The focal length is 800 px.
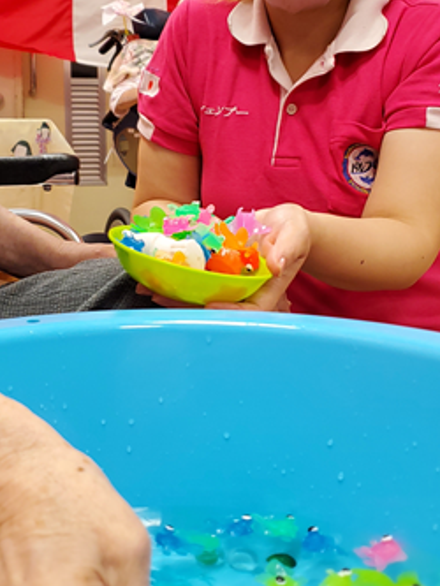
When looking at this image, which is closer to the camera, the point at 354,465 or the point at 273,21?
the point at 354,465

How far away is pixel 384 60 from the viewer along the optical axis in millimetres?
1014

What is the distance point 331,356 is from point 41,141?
2.22 m

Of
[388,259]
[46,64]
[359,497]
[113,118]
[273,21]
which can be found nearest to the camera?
[359,497]

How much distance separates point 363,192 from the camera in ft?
3.45

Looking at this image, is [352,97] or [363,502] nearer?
[363,502]

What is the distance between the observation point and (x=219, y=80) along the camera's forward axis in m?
1.11

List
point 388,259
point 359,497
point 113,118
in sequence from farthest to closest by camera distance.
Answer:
point 113,118
point 388,259
point 359,497

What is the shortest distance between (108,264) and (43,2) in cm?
239

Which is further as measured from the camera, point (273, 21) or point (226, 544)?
point (273, 21)

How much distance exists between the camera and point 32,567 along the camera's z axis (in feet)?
1.34

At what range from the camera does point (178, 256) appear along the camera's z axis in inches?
32.8

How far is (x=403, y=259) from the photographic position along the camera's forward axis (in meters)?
0.95

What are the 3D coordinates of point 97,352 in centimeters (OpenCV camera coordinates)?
(-12, 6, 76)

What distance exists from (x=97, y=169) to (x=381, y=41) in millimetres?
2654

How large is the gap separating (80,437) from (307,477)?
0.21m

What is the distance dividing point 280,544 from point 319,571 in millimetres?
50

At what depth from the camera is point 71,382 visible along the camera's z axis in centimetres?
76

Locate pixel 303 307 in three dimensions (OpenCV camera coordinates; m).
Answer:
(0.11, 0.02, 1.10)

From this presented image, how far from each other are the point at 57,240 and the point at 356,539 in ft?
2.26

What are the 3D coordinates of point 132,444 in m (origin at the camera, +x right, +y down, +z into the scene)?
(-0.08, 0.14, 0.77)

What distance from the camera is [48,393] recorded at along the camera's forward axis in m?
0.75

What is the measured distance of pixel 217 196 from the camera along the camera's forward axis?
3.69 feet
